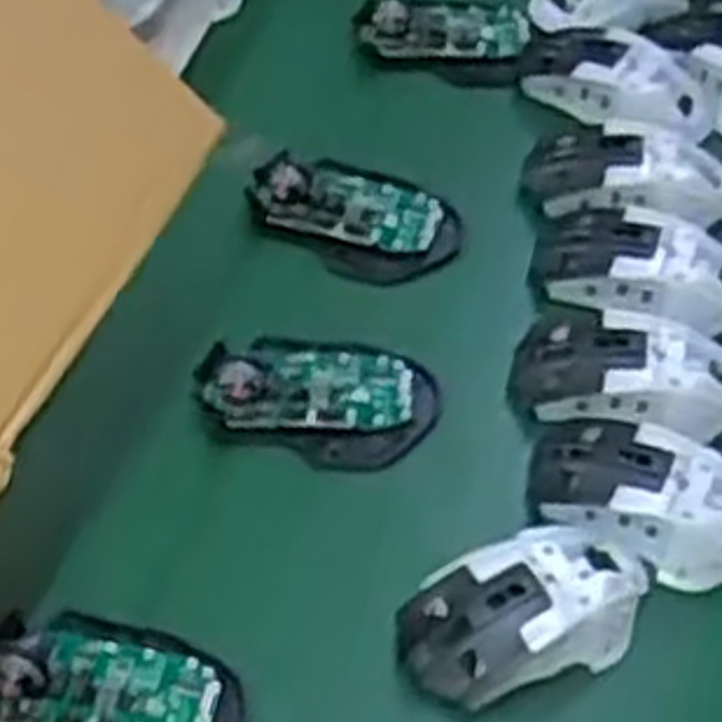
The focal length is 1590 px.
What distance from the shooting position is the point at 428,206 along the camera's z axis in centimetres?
84.2

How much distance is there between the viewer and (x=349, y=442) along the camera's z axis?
30.07 inches

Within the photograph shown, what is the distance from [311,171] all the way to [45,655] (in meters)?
0.308

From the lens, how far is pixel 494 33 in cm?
93.2

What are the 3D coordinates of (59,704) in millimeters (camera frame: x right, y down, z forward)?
(-126, 143, 666)

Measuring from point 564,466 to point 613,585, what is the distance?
70mm

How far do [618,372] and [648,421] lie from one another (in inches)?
1.23

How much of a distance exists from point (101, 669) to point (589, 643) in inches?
8.16

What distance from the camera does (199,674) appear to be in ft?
2.227

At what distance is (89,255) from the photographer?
2.014ft

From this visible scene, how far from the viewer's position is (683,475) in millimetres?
716

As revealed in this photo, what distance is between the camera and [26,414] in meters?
0.589

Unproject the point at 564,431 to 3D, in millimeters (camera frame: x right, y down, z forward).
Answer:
(96, 33, 752)

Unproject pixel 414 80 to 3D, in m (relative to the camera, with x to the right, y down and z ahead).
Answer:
(0.032, -0.166, 0.935)

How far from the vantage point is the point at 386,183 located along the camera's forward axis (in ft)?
2.828

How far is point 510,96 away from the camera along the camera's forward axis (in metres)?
0.912
